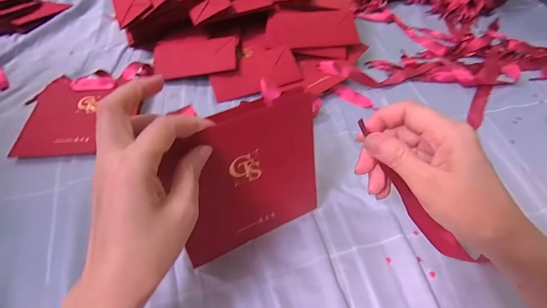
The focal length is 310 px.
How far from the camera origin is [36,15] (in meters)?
0.633

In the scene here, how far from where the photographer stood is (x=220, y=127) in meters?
0.236

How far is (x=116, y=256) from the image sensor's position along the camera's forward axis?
0.167m

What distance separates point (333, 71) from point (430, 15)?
36.8 cm

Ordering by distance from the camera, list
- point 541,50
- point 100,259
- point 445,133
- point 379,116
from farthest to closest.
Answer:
point 541,50 → point 379,116 → point 445,133 → point 100,259

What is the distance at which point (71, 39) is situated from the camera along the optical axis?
0.593m

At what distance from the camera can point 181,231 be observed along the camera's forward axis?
186 millimetres

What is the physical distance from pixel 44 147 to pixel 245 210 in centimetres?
29.7

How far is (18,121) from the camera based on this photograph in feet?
1.408

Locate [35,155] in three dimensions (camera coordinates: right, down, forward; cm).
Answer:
(-30.2, 0.2, 39.1)

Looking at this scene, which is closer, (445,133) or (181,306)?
(445,133)

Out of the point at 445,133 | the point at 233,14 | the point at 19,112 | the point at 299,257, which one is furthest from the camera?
the point at 233,14

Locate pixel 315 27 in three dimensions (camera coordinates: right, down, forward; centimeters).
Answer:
(7.1, -21.6, 52.8)

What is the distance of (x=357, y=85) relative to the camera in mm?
491

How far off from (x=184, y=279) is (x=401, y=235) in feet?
0.720

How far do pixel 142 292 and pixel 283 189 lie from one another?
15.7cm

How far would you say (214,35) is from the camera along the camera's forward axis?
542mm

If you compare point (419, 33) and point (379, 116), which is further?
point (419, 33)

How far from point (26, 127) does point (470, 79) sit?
650mm

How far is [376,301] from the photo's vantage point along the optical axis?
275 mm

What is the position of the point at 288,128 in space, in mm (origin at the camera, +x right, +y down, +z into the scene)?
(13, -22, 267)

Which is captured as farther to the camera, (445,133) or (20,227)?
(20,227)

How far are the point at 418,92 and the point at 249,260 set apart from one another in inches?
15.04
